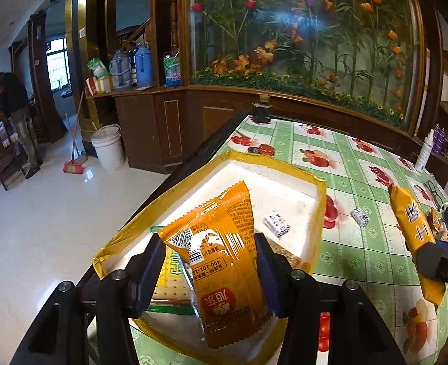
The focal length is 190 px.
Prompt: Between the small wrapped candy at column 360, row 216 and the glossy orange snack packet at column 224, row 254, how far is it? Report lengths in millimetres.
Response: around 283 mm

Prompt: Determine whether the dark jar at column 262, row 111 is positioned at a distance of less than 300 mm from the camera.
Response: no

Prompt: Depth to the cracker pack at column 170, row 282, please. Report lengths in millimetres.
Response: around 165 mm

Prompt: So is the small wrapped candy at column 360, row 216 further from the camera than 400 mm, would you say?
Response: no

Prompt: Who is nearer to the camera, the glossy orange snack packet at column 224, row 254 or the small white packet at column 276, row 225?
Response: the glossy orange snack packet

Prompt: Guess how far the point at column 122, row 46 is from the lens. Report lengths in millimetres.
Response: around 1392 mm

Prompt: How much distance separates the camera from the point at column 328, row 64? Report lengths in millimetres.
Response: around 998 mm

